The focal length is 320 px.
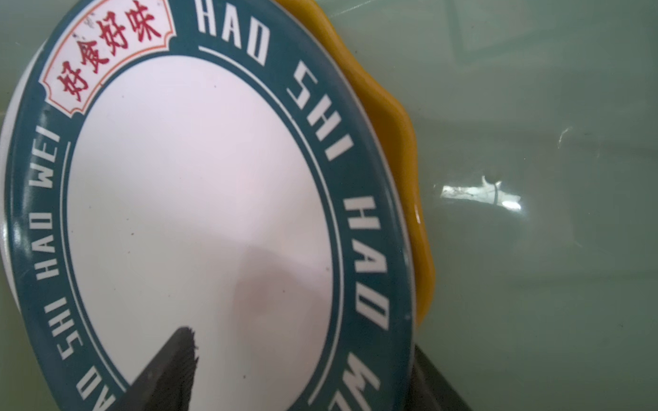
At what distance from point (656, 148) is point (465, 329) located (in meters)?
0.088

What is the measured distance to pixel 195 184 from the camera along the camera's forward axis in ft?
0.378

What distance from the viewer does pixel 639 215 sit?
0.126 m

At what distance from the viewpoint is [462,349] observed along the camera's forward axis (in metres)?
0.147

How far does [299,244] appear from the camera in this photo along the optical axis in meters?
0.099

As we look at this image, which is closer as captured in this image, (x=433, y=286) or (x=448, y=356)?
(x=433, y=286)

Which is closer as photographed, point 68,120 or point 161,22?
point 161,22

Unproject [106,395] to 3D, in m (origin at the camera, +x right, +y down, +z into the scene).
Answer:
(-0.096, 0.076, 0.134)

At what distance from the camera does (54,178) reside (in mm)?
129

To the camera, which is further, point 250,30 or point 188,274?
point 188,274

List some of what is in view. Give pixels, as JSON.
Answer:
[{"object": "yellow scalloped plate", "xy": [393, 126]}]

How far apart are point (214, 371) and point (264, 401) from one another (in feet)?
0.078

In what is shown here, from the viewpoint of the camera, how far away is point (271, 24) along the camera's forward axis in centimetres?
7.6

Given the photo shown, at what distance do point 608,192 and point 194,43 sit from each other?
5.92 inches

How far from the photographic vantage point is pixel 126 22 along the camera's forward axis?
9.9cm

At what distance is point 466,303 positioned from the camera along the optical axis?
0.142 meters

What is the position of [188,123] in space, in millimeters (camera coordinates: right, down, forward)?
(-52, -28, 108)
